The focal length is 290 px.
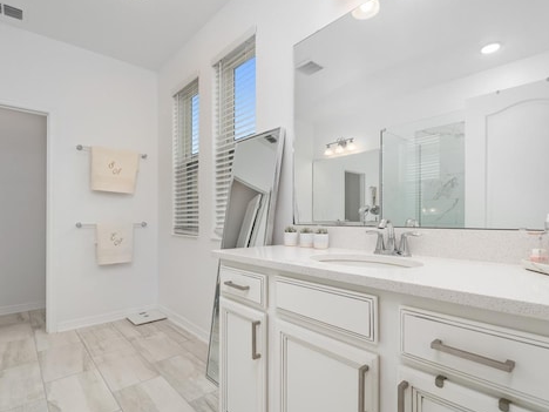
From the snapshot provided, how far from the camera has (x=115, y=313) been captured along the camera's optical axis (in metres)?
2.90

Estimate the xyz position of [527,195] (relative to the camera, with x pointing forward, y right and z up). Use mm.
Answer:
(964, 839, 33)

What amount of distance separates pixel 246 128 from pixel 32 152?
2.85 meters

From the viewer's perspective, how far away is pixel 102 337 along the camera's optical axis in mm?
2463

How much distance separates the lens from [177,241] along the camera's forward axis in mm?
2824

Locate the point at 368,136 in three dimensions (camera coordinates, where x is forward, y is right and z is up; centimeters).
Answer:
(140, 45, 33)

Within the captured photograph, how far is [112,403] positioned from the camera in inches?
61.4

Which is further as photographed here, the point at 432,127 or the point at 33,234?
the point at 33,234

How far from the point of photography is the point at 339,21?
5.00 feet

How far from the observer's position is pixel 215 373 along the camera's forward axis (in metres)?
1.79

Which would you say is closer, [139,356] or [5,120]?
[139,356]

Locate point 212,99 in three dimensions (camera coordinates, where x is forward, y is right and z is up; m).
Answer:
(2.37, -0.51, 0.87)

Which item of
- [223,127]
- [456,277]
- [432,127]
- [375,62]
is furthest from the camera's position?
[223,127]

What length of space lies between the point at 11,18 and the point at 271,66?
231 centimetres

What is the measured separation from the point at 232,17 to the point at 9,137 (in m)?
2.87

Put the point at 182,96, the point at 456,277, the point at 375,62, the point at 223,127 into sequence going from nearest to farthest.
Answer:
the point at 456,277 → the point at 375,62 → the point at 223,127 → the point at 182,96

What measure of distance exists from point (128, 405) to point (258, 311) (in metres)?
1.10

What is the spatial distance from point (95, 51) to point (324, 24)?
8.14 feet

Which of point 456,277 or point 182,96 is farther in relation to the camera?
point 182,96

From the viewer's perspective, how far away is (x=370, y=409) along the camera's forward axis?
2.48ft

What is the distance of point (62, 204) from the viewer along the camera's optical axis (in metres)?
2.66

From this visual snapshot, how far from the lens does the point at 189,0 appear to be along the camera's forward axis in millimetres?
2262

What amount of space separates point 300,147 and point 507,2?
1.00 metres
